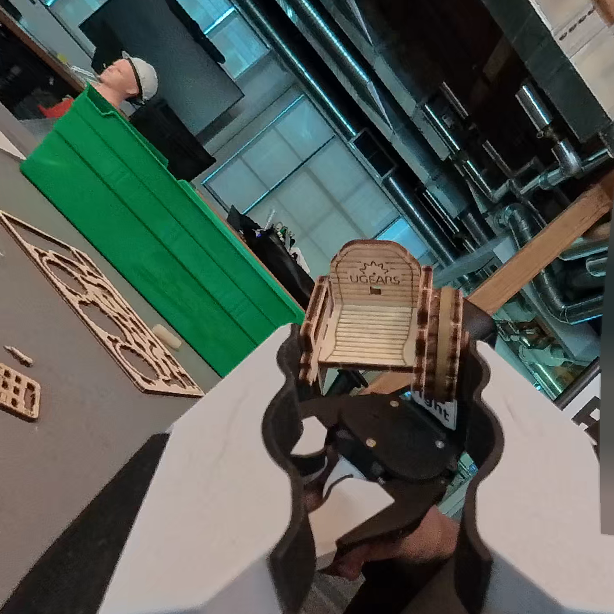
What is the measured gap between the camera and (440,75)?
457.8cm

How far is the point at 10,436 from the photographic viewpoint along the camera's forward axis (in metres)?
0.202

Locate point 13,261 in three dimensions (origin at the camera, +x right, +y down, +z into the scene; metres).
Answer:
(-0.173, -0.021, 0.341)

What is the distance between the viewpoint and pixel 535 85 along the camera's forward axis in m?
2.861

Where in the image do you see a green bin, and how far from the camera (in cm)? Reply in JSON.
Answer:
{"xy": [150, 211], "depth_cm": 50.2}

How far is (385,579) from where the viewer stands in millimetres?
370

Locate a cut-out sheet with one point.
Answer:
[101,307]

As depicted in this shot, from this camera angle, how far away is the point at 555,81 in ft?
8.295

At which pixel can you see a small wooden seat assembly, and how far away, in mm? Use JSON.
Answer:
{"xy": [367, 314], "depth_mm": 141}

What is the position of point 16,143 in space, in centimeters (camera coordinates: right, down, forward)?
(-28.0, -15.3, 58.1)

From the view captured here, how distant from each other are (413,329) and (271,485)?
70 mm

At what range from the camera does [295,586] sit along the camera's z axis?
67 millimetres

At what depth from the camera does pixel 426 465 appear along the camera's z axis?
0.784 ft

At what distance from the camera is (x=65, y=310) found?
34.1 cm
